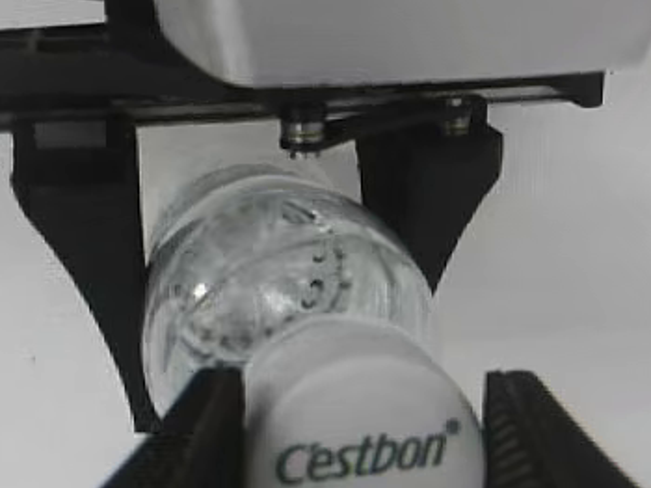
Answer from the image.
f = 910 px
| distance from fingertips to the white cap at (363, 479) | 1 cm |
